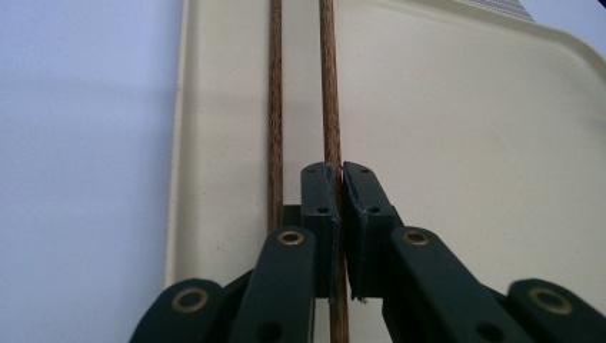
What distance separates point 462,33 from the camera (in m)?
0.255

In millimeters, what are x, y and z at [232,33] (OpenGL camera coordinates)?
(-39, 74, -166)

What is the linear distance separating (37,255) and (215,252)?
0.169ft

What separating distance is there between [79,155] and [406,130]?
0.152m

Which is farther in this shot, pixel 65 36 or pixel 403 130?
pixel 403 130

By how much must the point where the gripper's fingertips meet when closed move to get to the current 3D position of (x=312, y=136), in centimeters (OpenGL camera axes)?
(-0.6, 2.4, -3.5)

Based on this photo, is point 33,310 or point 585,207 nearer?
point 33,310

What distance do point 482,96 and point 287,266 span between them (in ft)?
0.701

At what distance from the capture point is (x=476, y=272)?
0.462 ft

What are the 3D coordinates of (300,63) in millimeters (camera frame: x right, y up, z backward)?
(-2, 60, -172)

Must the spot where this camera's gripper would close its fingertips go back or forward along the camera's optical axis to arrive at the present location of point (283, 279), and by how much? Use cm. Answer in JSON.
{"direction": "back", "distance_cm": 5.5}

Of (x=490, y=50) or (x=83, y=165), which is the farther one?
(x=490, y=50)

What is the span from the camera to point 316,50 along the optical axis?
18.2 centimetres

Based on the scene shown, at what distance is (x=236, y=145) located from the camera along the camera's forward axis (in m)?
0.133

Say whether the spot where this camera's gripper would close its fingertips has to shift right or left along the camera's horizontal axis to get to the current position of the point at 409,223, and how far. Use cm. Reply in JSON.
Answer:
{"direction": "right", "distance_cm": 3.9}

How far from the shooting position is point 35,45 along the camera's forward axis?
0.127 m

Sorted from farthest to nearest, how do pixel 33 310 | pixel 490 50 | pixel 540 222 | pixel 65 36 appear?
pixel 490 50 → pixel 540 222 → pixel 65 36 → pixel 33 310

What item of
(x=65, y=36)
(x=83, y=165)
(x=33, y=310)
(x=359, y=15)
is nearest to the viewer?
(x=33, y=310)

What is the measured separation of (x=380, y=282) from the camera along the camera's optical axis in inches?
3.18

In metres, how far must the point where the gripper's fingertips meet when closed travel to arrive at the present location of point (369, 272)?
0.039

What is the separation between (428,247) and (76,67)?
149mm

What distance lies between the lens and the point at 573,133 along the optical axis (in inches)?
9.15

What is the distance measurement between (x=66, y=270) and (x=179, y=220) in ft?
0.113

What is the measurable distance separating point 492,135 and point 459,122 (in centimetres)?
2.5

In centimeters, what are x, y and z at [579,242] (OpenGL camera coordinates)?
(15.4, -4.0, -17.2)

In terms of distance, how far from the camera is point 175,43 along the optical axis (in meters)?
0.152

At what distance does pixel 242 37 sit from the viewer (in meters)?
0.167
